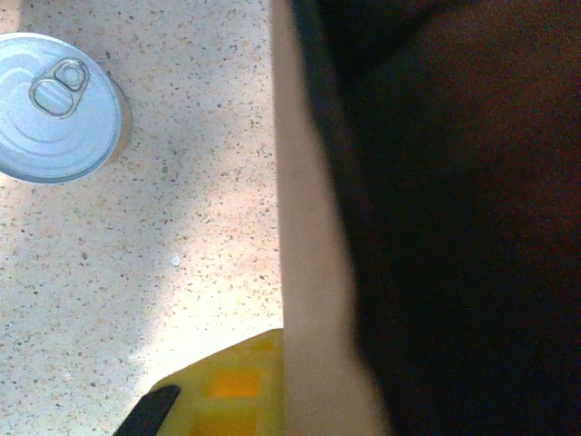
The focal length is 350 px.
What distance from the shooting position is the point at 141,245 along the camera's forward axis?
0.267 metres

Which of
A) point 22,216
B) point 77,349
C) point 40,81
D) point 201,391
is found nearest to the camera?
point 201,391

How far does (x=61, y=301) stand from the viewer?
10.09 inches

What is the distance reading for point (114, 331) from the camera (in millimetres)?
273

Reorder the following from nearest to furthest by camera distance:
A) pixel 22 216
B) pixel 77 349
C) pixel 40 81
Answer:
1. pixel 40 81
2. pixel 22 216
3. pixel 77 349

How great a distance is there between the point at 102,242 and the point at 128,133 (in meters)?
0.081

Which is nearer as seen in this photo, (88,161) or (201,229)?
(88,161)

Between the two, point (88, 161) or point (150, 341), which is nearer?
point (88, 161)

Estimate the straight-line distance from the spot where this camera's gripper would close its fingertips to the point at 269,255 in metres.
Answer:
0.210

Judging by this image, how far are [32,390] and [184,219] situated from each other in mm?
170

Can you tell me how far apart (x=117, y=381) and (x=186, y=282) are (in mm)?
97

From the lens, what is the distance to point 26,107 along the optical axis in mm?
178

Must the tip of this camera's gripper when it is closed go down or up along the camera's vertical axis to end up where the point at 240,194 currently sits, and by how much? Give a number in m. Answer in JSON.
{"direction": "up", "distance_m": 0.052}

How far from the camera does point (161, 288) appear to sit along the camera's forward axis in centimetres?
27.8

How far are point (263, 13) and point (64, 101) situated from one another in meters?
0.157

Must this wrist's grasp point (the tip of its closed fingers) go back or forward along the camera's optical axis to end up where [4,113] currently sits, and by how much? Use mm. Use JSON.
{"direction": "forward", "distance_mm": 83}

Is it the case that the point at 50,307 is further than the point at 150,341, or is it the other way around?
the point at 150,341

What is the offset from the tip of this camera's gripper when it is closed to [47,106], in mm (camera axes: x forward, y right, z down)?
(88, -127, -92)

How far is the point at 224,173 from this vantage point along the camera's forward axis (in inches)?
10.90

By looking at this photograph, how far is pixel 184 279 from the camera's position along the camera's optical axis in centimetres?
28.2

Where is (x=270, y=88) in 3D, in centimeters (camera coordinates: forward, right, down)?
(27.5, -1.5, -10.1)

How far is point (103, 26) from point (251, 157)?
0.431ft

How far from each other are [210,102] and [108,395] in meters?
0.245

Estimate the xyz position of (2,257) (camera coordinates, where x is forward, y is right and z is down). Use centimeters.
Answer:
(23.9, -19.7, 2.7)

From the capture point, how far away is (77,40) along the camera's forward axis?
9.02 inches

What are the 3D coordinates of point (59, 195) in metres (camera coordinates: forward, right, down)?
(0.243, -0.160, -0.015)

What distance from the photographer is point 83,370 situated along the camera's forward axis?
0.887ft
